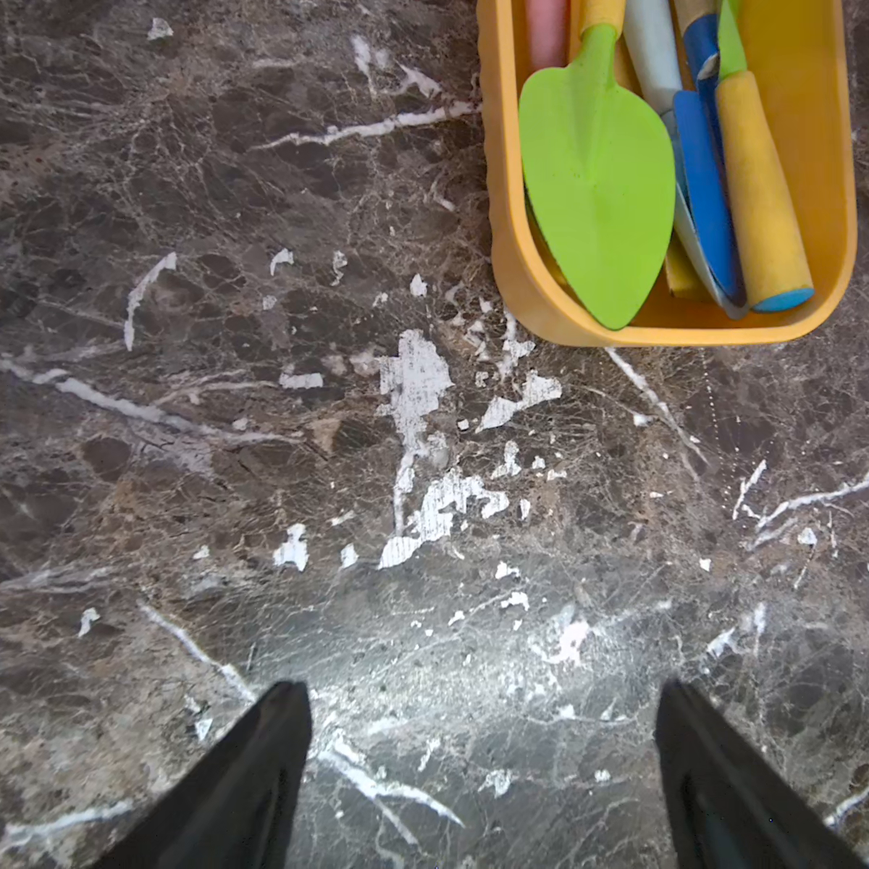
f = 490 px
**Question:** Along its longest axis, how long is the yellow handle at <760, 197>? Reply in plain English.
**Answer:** Around 10.1 cm long.

